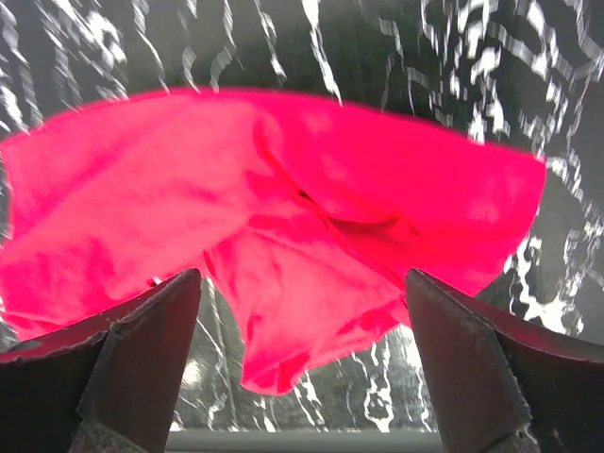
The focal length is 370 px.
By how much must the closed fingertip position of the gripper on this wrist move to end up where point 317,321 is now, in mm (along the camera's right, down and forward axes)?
(11, 54, 152)

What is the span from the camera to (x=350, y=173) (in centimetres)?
26.9

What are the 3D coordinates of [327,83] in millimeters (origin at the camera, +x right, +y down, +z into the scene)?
(17, -114, 286)

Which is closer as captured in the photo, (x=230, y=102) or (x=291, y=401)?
(x=230, y=102)

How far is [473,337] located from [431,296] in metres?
0.029

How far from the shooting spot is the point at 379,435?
324 millimetres

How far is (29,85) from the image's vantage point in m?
0.346

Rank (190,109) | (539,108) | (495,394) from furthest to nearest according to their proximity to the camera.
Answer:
(190,109) → (539,108) → (495,394)

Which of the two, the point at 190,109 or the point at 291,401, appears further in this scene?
the point at 291,401

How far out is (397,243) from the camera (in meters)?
0.276

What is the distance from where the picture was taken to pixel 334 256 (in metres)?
0.276

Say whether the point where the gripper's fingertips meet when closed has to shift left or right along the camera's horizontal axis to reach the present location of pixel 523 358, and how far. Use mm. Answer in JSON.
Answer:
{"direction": "right", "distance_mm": 43}

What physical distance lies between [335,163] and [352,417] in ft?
0.726

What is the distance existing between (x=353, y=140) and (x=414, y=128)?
0.147 feet

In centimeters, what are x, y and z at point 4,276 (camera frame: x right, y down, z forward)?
(-26.1, 4.0, 31.6)

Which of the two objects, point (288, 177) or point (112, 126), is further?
point (112, 126)

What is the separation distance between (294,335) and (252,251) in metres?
0.077

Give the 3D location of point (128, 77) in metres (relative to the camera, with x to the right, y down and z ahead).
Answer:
(-0.156, -0.134, 0.322)

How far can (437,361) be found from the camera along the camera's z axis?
0.115 meters

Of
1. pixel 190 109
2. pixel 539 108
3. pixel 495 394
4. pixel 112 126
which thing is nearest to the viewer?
pixel 495 394

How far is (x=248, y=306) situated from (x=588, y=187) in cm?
27.1

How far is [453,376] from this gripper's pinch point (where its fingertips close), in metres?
0.067

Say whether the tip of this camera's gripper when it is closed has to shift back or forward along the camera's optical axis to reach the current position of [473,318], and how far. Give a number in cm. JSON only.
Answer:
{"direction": "back", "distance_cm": 5.6}

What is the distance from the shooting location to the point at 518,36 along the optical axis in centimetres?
25.4

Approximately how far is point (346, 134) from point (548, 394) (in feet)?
0.770

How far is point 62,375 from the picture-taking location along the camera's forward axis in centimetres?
6.6

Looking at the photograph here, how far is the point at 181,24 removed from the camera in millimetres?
305
